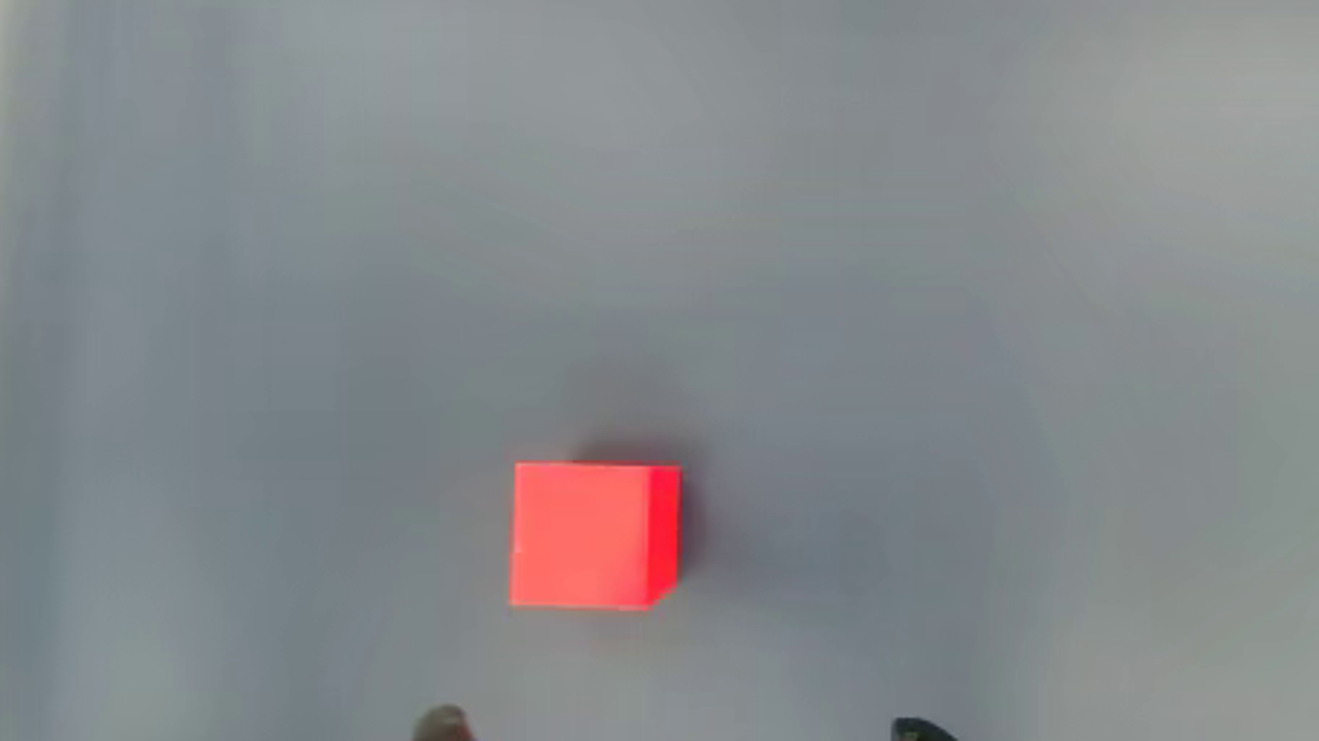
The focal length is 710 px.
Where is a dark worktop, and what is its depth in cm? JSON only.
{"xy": [1158, 290], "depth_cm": 16.1}
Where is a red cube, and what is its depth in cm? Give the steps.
Pixel: (591, 534)
Opposite edges: (597, 461), (597, 609)
Apparent span = 609 − 461 = 148 px
True span ≈ 3.1 cm
Distance = focal length × true span / apparent span = 710 × 3.1 / 148 = 14.9 cm
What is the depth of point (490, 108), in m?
0.170
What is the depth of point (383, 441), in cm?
17.6
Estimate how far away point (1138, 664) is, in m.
0.167
